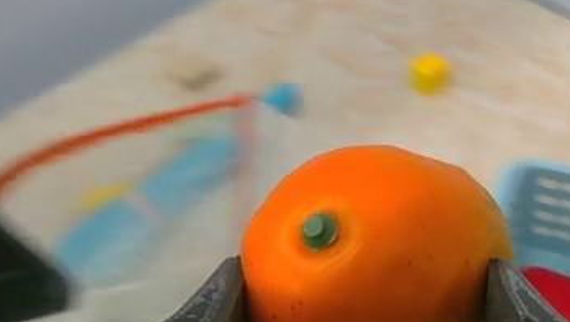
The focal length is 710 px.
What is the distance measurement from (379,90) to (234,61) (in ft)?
0.499

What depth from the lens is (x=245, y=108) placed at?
24.93 inches

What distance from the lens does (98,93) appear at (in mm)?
702

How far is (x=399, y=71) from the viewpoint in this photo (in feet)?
2.112

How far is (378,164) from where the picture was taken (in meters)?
0.133

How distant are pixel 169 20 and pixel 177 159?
0.306 meters

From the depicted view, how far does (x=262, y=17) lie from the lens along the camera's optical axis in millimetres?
739

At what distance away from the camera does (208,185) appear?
0.576m

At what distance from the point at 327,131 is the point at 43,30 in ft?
1.080

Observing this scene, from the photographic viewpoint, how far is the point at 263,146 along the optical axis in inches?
23.99

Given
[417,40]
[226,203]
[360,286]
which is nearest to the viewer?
[360,286]

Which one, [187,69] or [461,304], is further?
[187,69]

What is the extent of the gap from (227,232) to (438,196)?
432 millimetres

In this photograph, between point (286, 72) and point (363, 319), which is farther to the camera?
point (286, 72)

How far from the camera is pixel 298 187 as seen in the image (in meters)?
0.134

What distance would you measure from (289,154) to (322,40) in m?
0.151

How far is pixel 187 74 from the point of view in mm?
685

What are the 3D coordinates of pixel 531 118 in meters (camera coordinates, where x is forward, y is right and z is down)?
(0.571, 0.207, -0.036)

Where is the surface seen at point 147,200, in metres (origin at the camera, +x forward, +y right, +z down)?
(0.546, -0.099, 0.029)

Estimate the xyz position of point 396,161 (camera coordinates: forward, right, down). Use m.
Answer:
(0.135, 0.022, 0.000)

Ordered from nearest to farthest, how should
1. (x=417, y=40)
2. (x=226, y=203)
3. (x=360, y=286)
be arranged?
(x=360, y=286), (x=226, y=203), (x=417, y=40)

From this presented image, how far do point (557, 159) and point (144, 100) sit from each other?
1.234ft

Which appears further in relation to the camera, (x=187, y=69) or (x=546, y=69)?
(x=187, y=69)
